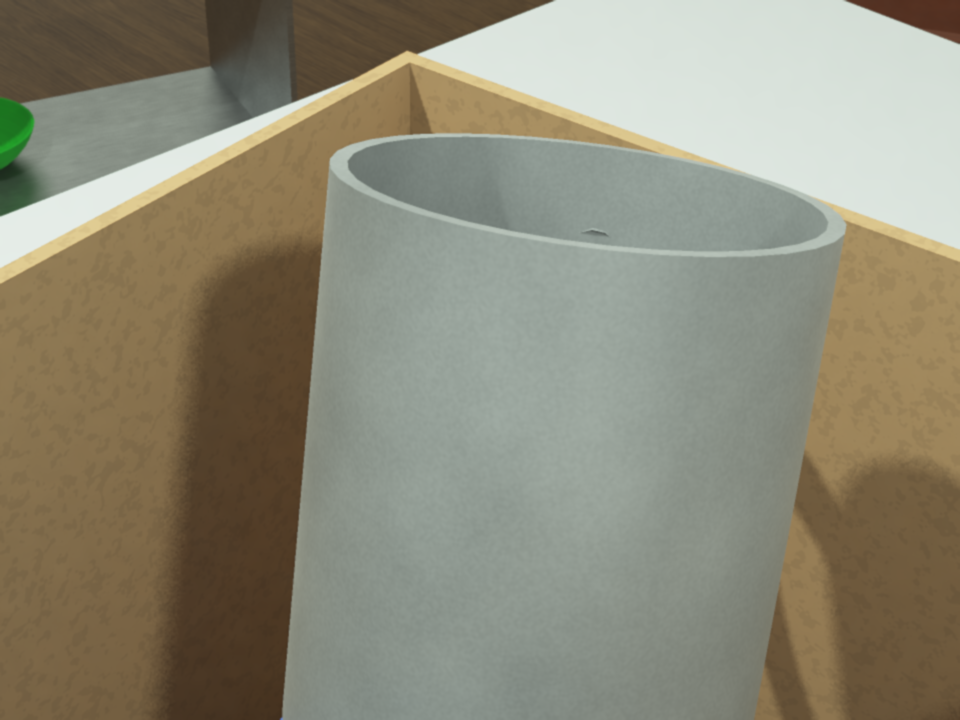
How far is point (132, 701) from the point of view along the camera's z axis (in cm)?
41.4

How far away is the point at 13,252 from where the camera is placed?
2.426 ft

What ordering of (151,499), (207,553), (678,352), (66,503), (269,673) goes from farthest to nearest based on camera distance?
(269,673)
(207,553)
(151,499)
(66,503)
(678,352)

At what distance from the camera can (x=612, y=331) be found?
242 mm

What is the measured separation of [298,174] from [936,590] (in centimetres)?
17.9

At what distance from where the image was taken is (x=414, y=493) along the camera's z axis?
25.8cm

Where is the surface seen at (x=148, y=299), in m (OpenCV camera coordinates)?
(-0.073, -0.013, 0.362)

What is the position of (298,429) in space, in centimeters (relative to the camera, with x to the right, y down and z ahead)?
(-4.8, 1.8, 42.8)

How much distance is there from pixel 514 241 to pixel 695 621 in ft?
0.233

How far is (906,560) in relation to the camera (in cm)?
38.4

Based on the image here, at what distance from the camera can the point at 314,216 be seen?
39.9 cm

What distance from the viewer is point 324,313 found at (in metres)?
0.273

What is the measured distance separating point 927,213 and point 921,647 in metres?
0.426

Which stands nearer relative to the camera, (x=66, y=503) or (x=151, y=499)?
(x=66, y=503)

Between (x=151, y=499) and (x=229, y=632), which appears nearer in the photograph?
(x=151, y=499)

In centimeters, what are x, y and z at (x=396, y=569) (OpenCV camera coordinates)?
(-1.3, 3.4, 26.3)

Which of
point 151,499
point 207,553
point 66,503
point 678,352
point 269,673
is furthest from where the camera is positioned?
point 269,673

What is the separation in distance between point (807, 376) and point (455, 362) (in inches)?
2.37

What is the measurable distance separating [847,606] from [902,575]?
0.068 ft

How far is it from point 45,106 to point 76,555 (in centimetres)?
147.5

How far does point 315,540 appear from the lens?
28.0 centimetres

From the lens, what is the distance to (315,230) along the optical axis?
15.82 inches
